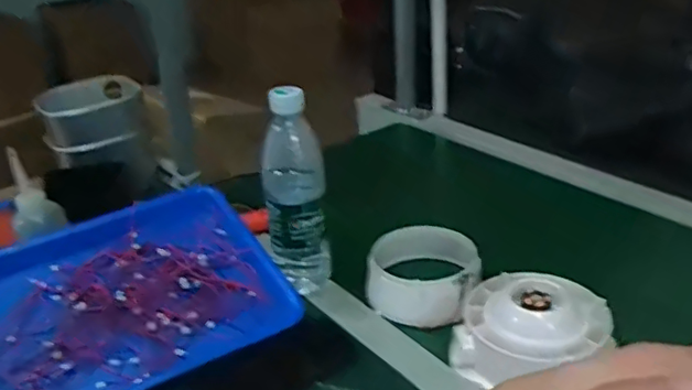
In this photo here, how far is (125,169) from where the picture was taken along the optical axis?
0.939 meters

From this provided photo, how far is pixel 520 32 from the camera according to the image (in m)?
1.260

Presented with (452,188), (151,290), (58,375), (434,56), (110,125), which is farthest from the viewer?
(452,188)

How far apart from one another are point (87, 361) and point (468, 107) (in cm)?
98.5

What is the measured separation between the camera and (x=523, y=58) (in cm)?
128.2

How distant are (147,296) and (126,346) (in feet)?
0.199

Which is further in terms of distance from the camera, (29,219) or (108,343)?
(29,219)

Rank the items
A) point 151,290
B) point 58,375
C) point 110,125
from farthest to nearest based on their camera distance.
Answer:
1. point 110,125
2. point 151,290
3. point 58,375

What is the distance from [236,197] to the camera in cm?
80.0

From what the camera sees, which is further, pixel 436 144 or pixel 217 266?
pixel 436 144

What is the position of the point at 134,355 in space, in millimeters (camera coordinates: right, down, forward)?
(-209, 158, 630)

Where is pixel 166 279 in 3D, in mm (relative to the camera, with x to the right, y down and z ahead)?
(-197, 93, 702)

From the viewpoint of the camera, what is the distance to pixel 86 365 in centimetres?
61.4

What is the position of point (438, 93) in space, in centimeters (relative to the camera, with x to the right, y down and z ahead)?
(16.4, -18.2, 113.7)

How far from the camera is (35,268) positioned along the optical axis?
2.321ft

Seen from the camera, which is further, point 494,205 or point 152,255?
point 494,205

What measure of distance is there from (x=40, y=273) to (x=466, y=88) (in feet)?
3.083

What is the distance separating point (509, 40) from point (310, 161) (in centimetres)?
76.5

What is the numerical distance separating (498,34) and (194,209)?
0.781m

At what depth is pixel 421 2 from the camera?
109.3cm

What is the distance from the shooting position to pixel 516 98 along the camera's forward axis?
1333mm

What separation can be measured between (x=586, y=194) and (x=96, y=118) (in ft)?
2.617

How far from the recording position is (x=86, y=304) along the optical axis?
0.659m
